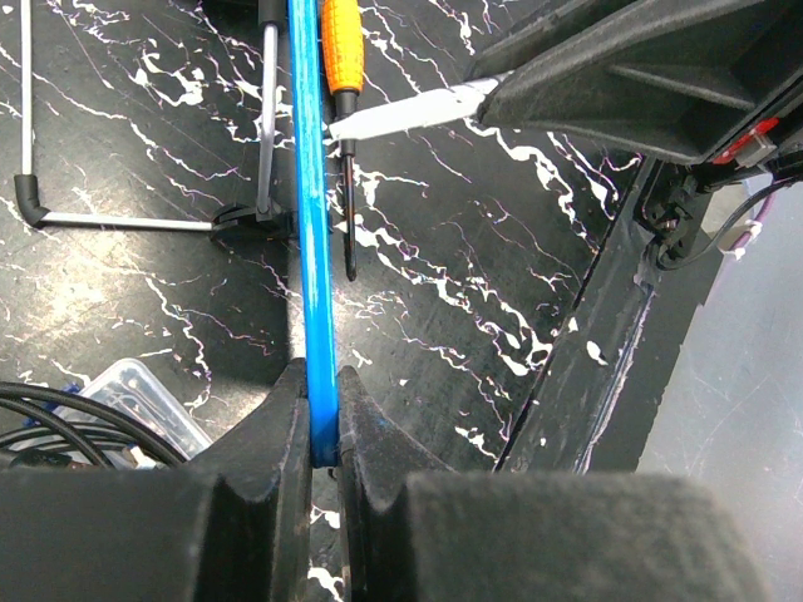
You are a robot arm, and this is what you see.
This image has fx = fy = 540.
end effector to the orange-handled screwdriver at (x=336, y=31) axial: 27.5 cm
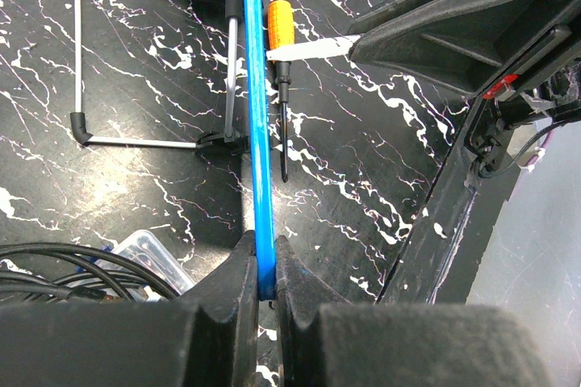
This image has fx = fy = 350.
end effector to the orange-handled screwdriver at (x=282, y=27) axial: 27.4 cm
